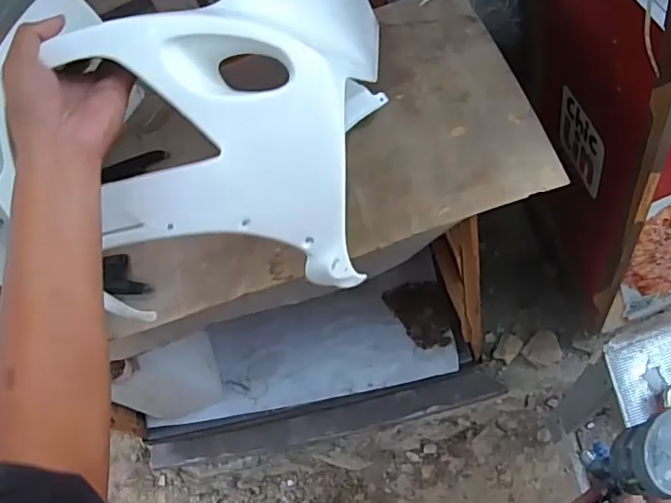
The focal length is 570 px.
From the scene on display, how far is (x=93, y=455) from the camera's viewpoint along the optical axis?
0.394m

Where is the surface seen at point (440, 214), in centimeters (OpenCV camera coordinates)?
(13.9, -4.9, 75.4)

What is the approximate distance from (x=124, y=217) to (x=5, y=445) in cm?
21.9

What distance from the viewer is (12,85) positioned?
1.240ft

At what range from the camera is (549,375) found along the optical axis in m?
1.503

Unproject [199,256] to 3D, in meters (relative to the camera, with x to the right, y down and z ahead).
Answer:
(-0.210, 0.008, 0.870)

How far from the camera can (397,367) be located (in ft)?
4.784

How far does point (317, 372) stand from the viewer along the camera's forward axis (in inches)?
59.77

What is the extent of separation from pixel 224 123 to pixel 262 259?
0.400 m

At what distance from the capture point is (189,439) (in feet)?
5.391

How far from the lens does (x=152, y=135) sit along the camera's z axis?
978mm

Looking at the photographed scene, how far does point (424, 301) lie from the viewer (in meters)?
1.499

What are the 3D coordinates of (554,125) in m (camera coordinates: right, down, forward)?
(0.512, -0.297, 1.255)

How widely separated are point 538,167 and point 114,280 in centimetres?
69.7

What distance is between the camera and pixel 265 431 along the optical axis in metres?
1.569
